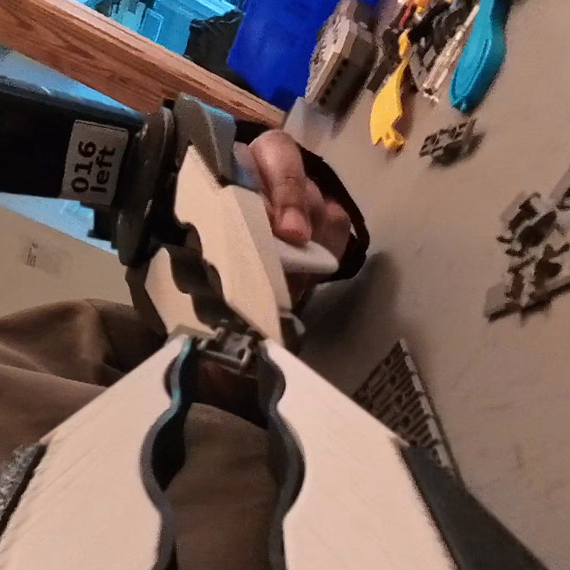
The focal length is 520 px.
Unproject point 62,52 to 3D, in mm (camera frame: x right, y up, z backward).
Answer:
(-716, 698, -1775)

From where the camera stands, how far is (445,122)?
29.5cm

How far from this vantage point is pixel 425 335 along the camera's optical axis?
0.220 meters

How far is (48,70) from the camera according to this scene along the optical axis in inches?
170.76

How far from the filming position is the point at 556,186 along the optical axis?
19.0 centimetres

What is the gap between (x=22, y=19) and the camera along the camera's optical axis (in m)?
1.730

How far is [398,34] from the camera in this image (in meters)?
0.406

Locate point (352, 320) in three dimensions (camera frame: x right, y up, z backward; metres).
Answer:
(0.035, -0.024, -0.290)

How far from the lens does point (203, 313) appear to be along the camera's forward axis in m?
0.183

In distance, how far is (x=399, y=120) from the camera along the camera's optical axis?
355 millimetres

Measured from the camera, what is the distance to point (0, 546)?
0.065 meters
